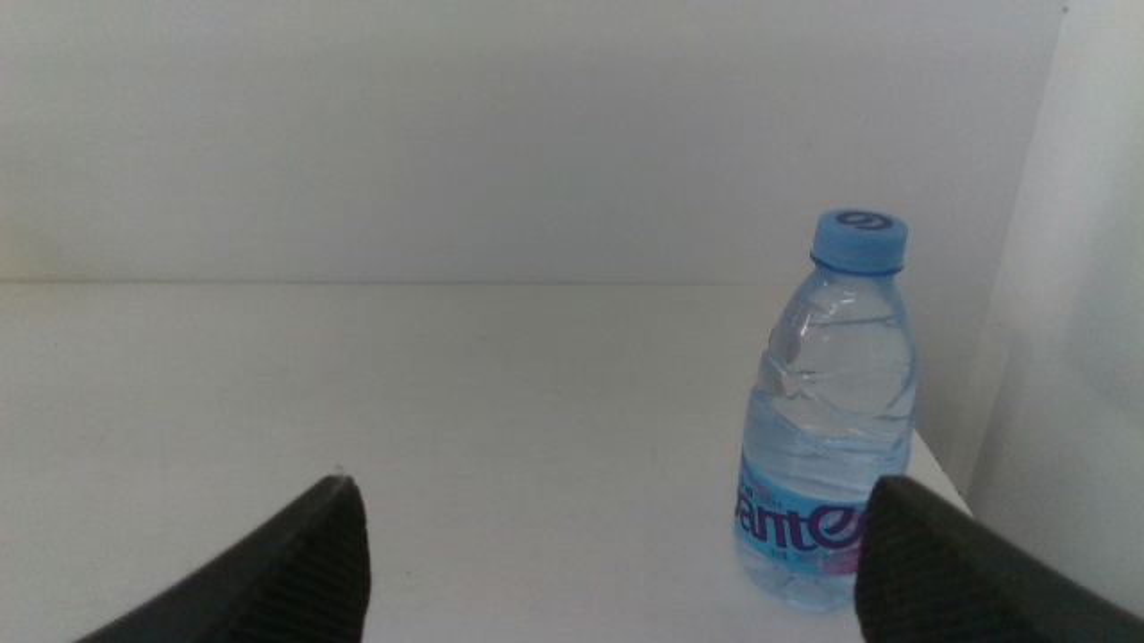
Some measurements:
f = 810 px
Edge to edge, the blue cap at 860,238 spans 1.1 inches.
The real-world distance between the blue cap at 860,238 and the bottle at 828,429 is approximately 2.9 inches.
